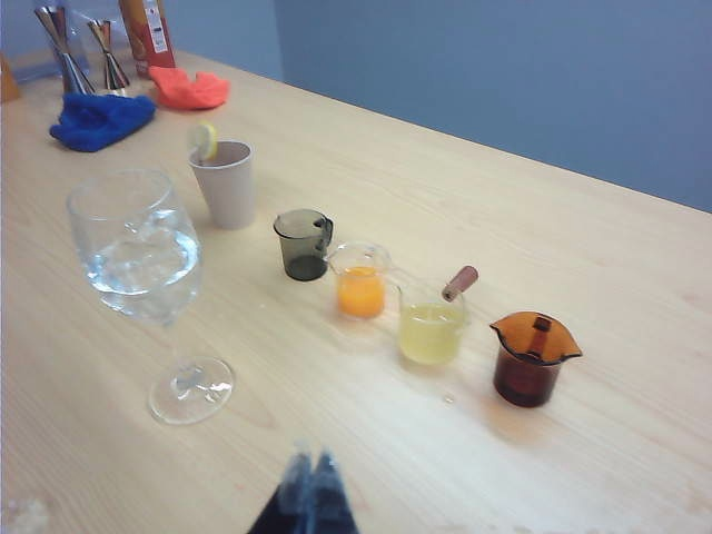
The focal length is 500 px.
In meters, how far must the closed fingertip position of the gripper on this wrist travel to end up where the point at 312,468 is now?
0.318

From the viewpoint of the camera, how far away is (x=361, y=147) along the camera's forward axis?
0.823 meters

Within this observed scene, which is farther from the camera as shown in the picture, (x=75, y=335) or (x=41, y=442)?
(x=75, y=335)

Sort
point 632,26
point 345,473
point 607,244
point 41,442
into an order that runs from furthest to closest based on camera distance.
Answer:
point 632,26, point 607,244, point 41,442, point 345,473

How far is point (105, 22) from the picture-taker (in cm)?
101.0

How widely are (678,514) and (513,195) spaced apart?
0.437m

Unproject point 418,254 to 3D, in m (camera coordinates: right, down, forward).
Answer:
(0.067, -0.013, 0.597)

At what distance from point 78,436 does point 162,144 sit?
55.8cm

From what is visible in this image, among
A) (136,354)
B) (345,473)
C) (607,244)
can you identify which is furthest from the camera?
(607,244)

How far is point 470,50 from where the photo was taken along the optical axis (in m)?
1.955

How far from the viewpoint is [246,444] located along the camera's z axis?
1.335ft

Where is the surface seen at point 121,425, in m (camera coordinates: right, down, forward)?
(-0.201, 0.134, 0.424)

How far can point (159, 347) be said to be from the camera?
491mm

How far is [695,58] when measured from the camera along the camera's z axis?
4.776 feet

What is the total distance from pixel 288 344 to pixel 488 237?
28.4cm

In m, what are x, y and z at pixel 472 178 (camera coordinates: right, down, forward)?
(0.160, -0.126, 0.736)

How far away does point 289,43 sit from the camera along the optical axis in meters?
2.656

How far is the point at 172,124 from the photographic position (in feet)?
2.992

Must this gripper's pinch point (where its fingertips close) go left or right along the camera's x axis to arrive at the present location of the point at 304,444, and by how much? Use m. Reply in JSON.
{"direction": "left", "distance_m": 0.038}

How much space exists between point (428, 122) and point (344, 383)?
2.007 m

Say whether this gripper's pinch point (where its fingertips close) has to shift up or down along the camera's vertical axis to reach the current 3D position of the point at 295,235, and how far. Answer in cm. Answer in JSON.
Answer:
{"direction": "up", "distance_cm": 7.1}

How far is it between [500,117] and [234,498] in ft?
6.293

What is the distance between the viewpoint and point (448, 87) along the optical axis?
6.931ft

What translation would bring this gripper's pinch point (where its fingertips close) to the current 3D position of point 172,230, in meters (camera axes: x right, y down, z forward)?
(-0.121, -0.061, 0.252)

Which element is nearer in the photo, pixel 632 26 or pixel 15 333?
pixel 15 333

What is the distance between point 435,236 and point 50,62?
108.5 cm

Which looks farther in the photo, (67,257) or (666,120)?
(666,120)
